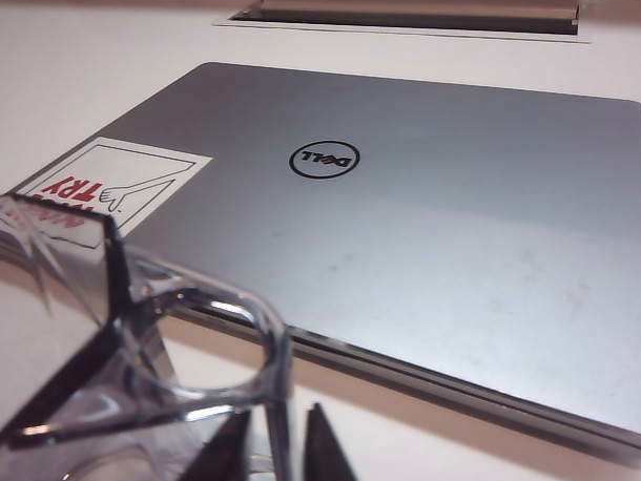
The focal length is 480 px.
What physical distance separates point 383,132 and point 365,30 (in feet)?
0.836

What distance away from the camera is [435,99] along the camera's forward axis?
313 millimetres

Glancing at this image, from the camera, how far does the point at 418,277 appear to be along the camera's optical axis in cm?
19.5

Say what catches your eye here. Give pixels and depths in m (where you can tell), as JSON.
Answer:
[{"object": "laptop", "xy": [425, 226], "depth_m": 0.218}, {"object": "cup", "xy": [79, 332]}]

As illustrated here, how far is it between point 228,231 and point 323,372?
0.269 feet

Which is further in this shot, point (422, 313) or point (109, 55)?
point (109, 55)

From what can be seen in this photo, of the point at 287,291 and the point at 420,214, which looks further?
the point at 420,214

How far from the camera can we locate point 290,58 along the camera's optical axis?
450 millimetres

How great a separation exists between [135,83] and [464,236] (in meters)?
0.354

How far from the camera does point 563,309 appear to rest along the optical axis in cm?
17.7

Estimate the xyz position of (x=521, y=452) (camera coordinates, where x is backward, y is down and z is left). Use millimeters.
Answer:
(-160, 70, -67)

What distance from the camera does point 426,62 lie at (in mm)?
414

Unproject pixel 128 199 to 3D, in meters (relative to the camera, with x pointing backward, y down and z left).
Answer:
(-0.257, -0.022, 0.102)

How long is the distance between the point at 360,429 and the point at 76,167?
226 millimetres

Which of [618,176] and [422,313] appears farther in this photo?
[618,176]

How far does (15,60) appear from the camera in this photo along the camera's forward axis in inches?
20.55

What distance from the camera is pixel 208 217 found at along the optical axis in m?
0.238

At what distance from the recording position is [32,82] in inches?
18.24
